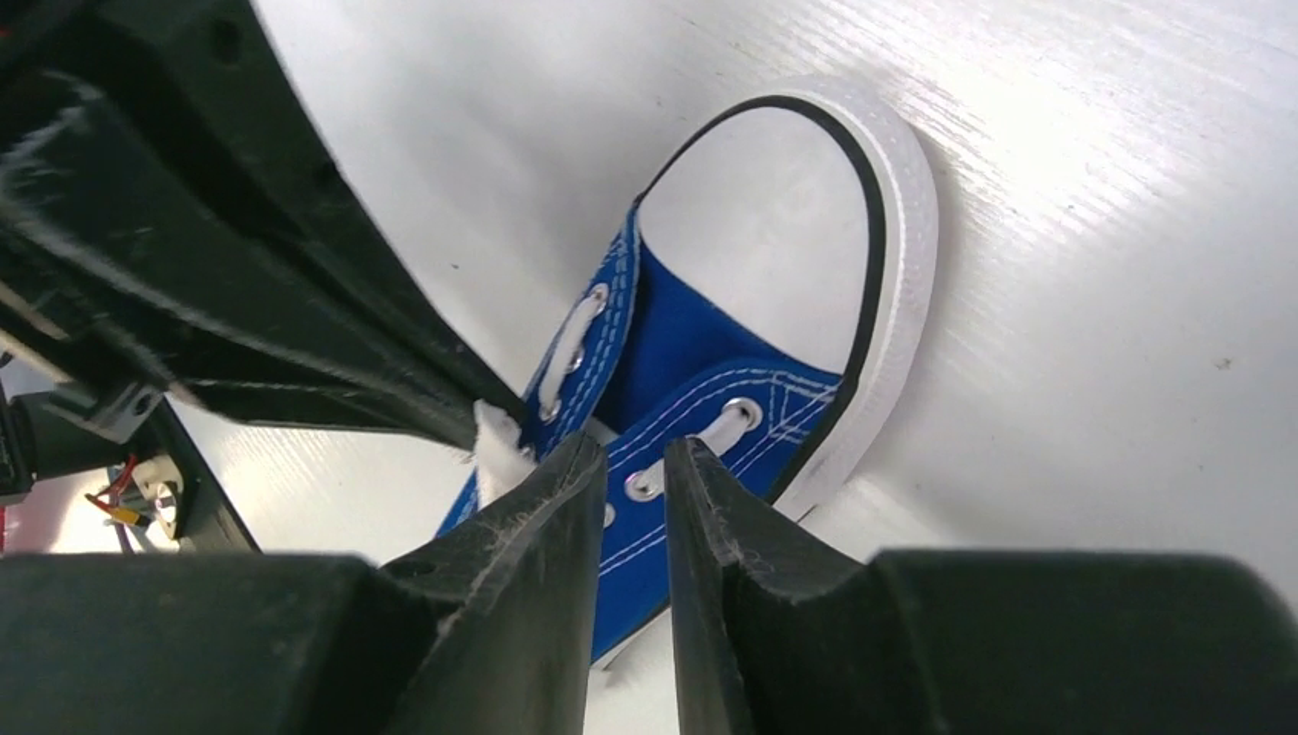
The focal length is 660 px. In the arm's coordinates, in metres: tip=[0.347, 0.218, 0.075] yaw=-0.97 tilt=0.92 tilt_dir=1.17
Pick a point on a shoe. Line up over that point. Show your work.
Shoe: at (737, 340)
Where the gripper would land: (685, 427)
Gap right in the image ≈ 0.013 m
Gap up in the image ≈ 0.023 m
Image right, in the arm's axes = (cos(yaw), sin(yaw)) = (cos(-0.97), sin(-0.97)) = (0.565, -0.825)
Image up, in the arm's axes = (-sin(yaw), cos(yaw)) = (0.825, 0.565)
Move = gap right · image right + gap up · image up = 0.013 · (0.565, -0.825) + 0.023 · (0.825, 0.565) = (0.026, 0.002) m
Target = tip + move = (0.347, 0.218) + (0.026, 0.002) = (0.373, 0.220) m
Length of the move = √(0.026² + 0.002²) = 0.026 m
Lined up to begin with (within 0.02 m)? 0.026 ≥ 0.02, so no
